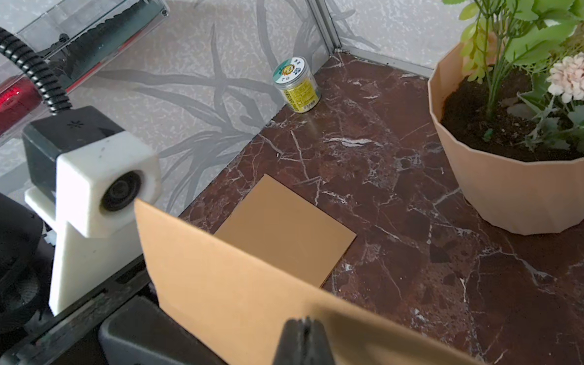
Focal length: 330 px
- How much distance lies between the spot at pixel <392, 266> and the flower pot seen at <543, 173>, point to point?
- approximately 23.7 cm
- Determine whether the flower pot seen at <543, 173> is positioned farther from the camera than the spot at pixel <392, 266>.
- no
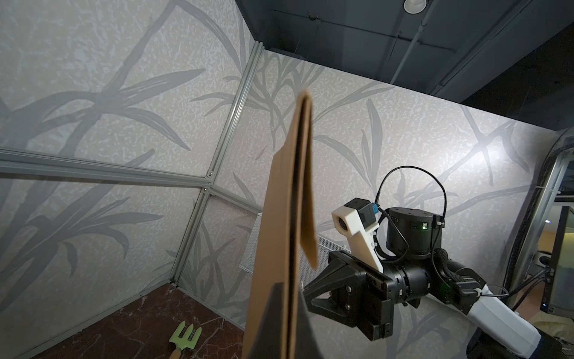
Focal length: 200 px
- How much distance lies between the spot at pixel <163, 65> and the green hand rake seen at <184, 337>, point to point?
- approximately 69.2 cm
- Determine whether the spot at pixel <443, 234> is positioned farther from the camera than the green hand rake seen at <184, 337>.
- yes
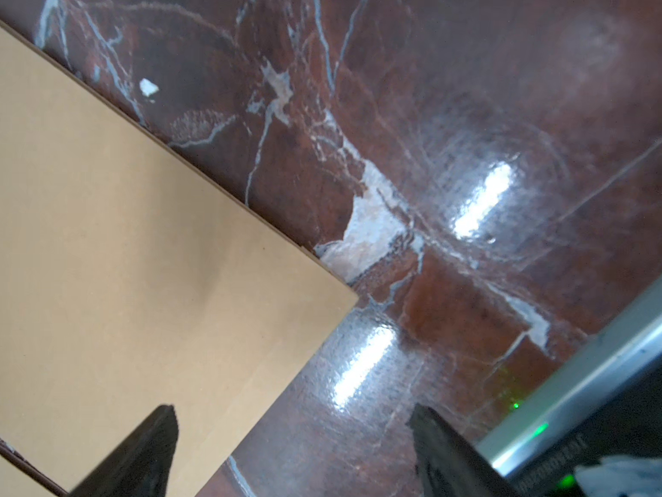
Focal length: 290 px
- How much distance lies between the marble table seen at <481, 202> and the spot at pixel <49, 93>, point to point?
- approximately 16.9 cm
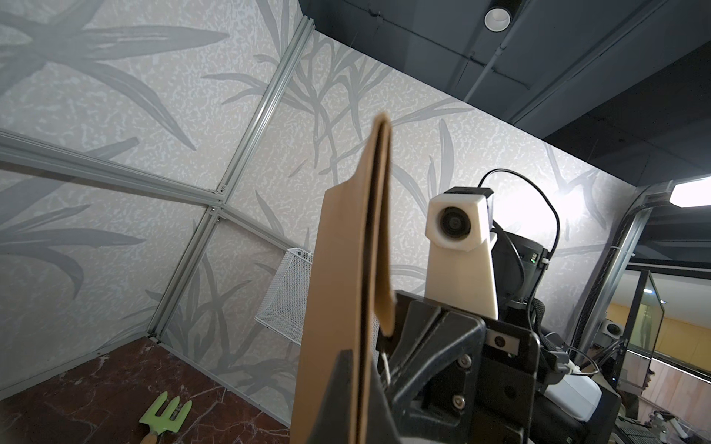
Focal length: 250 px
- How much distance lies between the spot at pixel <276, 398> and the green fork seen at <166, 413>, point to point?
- approximately 28.3 cm
